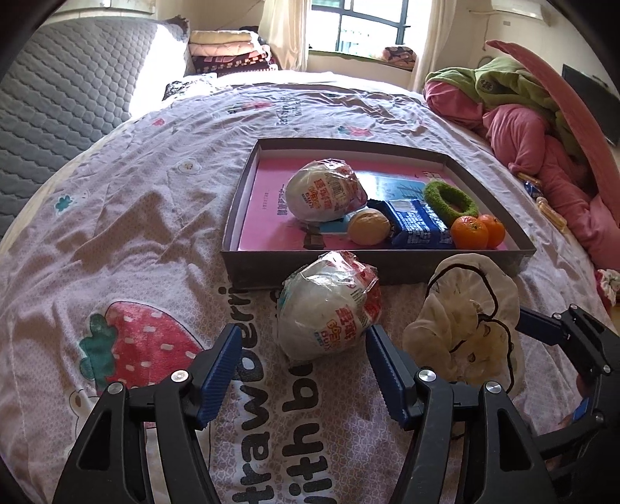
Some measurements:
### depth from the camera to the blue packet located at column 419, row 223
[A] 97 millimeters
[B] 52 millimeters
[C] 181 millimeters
[C]

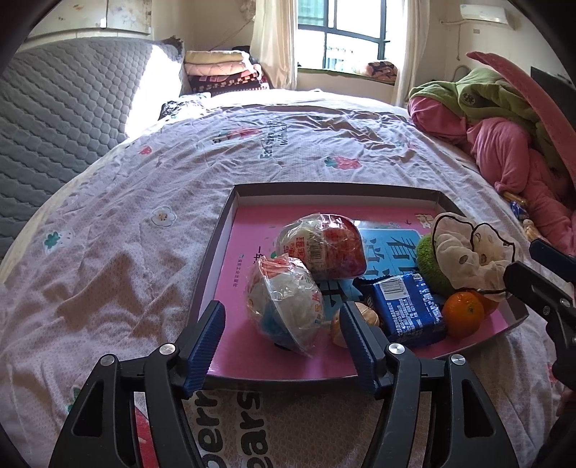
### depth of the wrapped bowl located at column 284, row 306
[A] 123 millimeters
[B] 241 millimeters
[A]

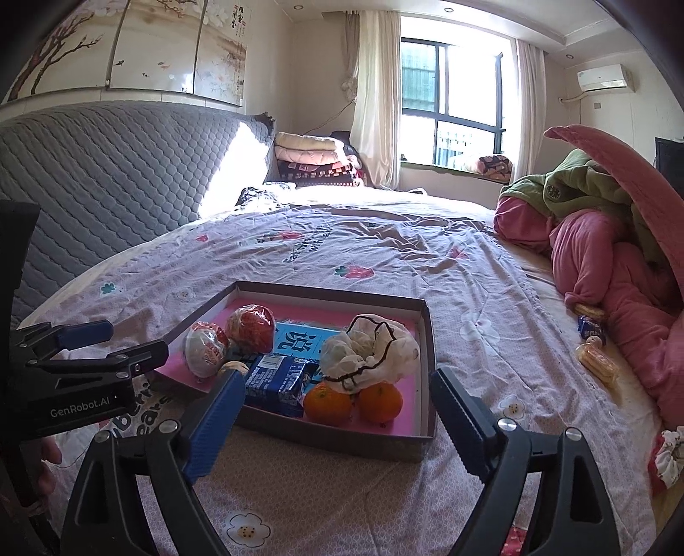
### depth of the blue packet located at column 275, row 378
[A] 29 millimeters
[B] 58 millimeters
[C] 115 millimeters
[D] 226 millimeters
[D]

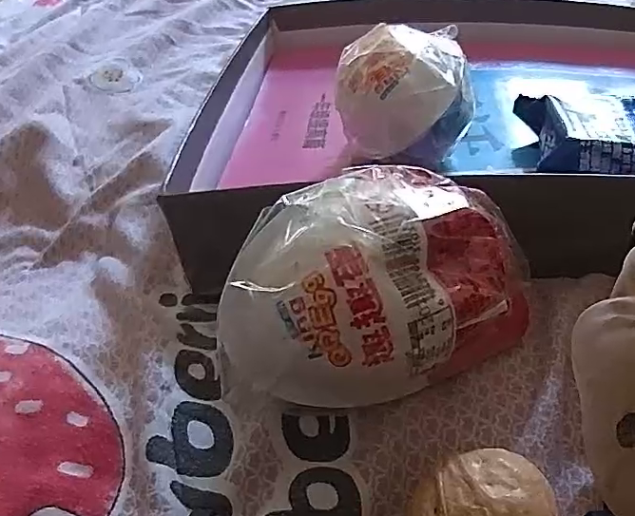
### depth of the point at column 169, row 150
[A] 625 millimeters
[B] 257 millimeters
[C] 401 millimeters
[B]

